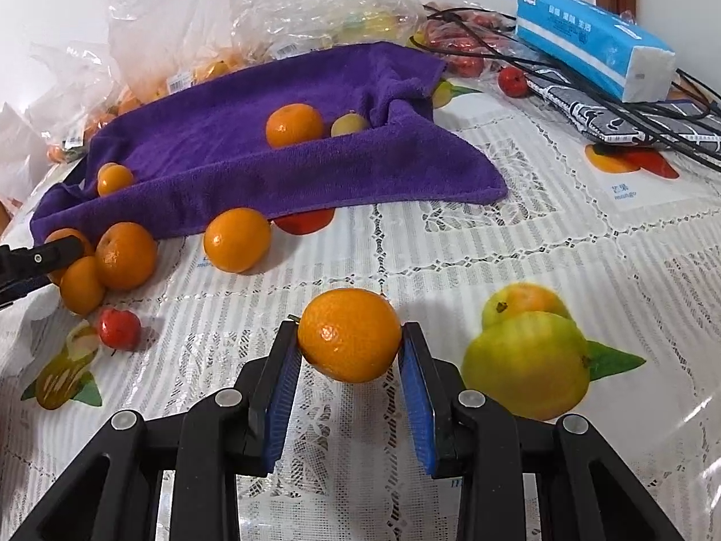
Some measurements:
If a laser pointer's dot moved from the mandarin at (348, 333) to the small red fruit at (119, 328) on a screen displaying this picture, would it travel left or right?
Answer: Left.
Seen from the camera, does reaching the small red fruit at (119, 328) from its left put the hand between the blue tissue pack and the small red fruit at (119, 328)?
Answer: No.
Keeping the mandarin at (348, 333) visible while masking the blue tissue pack, from which side of the image should a card slide in: right or left?
Answer: Right.
